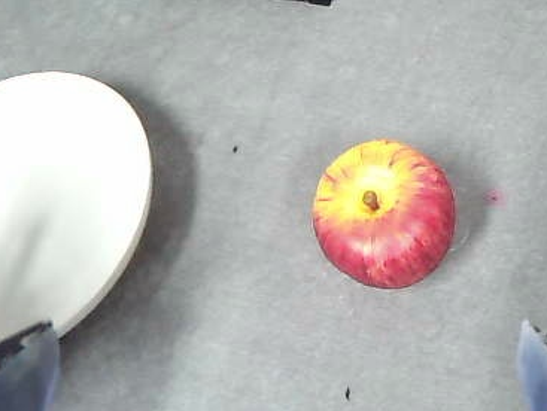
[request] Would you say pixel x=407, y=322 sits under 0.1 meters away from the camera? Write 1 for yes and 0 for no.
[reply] 0
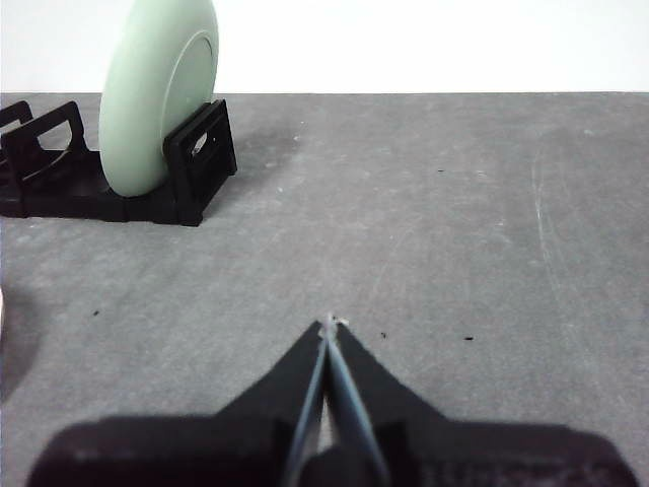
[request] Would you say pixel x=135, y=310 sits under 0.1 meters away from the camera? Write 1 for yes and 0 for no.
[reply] 0
